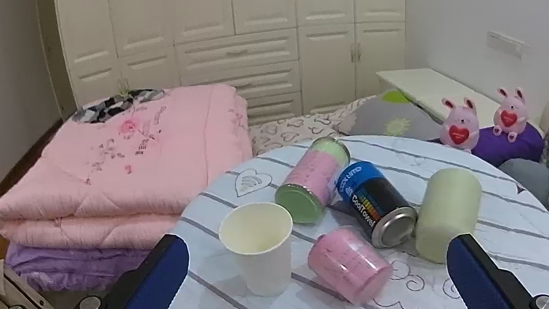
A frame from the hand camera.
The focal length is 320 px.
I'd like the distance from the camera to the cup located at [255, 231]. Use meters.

The cup located at [255, 231] sits about 0.318 m away.

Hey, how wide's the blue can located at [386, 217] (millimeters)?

57 mm, roughly.

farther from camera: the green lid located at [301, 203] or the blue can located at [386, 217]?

The green lid is more distant.

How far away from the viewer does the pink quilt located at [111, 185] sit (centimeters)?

75.7 cm.

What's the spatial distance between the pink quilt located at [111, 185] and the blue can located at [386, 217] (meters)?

Straight line: 0.783 m.

